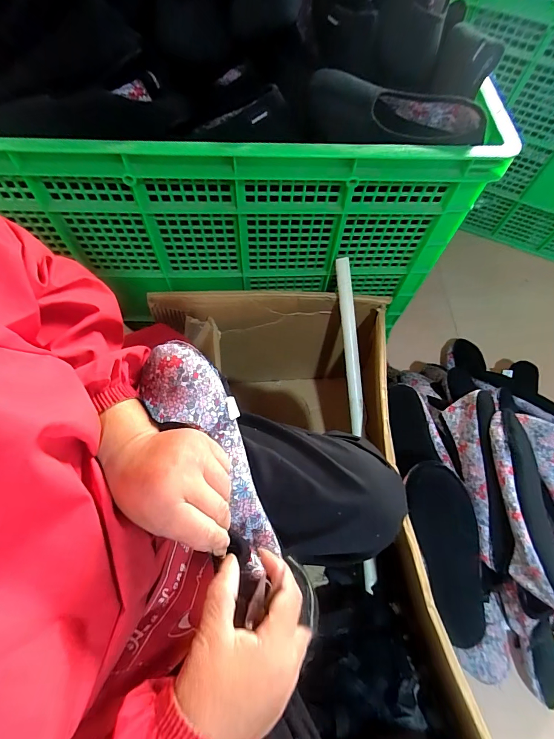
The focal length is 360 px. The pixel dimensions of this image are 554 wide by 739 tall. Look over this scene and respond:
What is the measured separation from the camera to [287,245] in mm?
605

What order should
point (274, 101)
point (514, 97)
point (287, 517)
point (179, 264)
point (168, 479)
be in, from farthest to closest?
point (514, 97)
point (179, 264)
point (274, 101)
point (287, 517)
point (168, 479)

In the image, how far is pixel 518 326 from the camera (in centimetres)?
105.1

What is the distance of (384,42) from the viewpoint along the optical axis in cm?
52.7

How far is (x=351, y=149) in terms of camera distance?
0.452 m

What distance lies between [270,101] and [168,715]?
59.2 centimetres

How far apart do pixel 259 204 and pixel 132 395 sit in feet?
1.131

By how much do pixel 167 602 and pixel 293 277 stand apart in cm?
53.5

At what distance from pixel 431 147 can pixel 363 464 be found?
1.327 ft

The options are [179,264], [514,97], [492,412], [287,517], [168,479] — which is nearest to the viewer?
[168,479]

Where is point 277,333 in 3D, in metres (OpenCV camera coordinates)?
(0.001, -0.075, 0.737)

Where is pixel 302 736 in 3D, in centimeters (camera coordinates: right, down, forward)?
(2.7, 39.3, 38.0)

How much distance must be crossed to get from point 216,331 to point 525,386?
708 mm

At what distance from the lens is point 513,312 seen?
1.056 metres

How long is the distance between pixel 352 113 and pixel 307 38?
0.183 m

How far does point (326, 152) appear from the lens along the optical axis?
437mm

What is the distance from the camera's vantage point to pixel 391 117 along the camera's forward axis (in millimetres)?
504

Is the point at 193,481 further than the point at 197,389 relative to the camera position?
No

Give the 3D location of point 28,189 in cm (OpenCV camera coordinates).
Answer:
(-34.7, -25.1, 49.6)

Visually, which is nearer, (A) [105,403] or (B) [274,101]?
(A) [105,403]

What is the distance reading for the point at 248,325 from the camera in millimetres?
710

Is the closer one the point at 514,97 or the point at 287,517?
the point at 287,517

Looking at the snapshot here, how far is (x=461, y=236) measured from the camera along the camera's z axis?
1.117 meters
